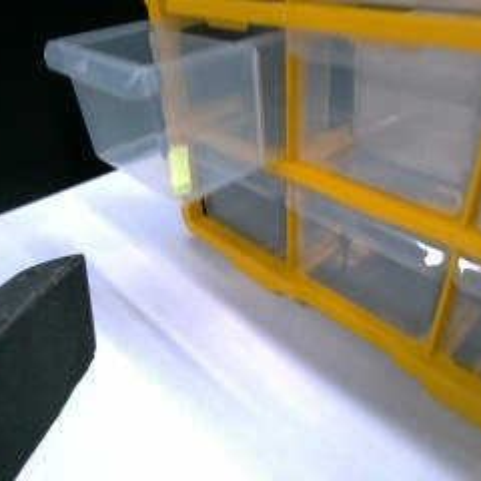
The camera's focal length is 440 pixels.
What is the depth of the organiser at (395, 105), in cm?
23.5
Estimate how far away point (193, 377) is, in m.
0.298
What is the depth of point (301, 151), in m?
0.287
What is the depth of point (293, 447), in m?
0.254
